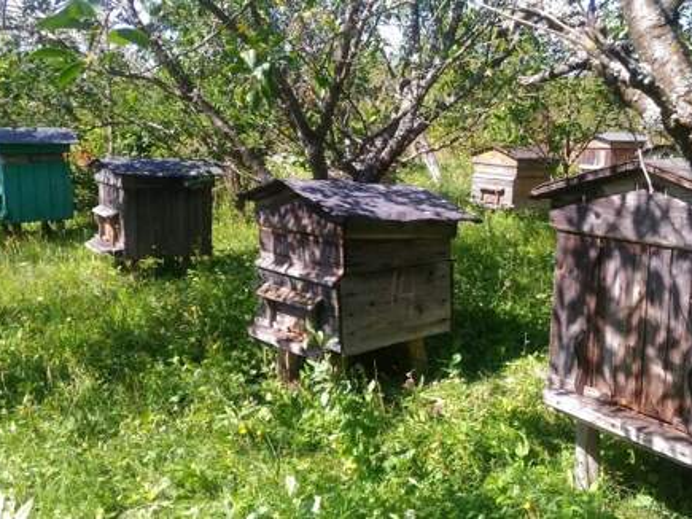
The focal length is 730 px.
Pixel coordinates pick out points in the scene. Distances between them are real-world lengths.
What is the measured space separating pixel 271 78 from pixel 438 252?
3.68 m

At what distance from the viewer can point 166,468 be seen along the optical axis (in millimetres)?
4238

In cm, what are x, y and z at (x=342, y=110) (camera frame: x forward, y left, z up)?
(678, 3, 138)

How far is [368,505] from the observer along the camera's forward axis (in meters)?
3.40

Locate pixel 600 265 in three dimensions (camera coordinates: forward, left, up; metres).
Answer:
(3.67, -1.31, -0.03)

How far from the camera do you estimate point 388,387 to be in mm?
5702

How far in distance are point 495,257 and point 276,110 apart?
9.89ft

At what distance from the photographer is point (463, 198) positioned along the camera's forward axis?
46.8 feet

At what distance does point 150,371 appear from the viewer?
5819 mm

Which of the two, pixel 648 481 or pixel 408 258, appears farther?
pixel 408 258

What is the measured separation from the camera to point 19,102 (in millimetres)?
7541

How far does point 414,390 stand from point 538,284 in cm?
247

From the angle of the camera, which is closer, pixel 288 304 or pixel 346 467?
pixel 346 467

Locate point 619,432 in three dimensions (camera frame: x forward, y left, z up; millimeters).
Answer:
(3479, -1341, -847)

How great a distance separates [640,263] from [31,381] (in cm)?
447

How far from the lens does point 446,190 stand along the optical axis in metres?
15.2

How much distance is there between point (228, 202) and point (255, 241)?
9.51 ft

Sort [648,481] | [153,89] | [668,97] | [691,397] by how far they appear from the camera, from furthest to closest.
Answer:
[153,89] → [648,481] → [691,397] → [668,97]

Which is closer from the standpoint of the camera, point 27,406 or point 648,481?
point 648,481

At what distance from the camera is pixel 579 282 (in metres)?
3.79

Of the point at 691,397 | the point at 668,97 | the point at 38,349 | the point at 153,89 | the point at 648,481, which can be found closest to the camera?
the point at 668,97

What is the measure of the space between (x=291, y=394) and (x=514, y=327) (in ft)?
7.40

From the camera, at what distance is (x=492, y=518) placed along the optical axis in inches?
133
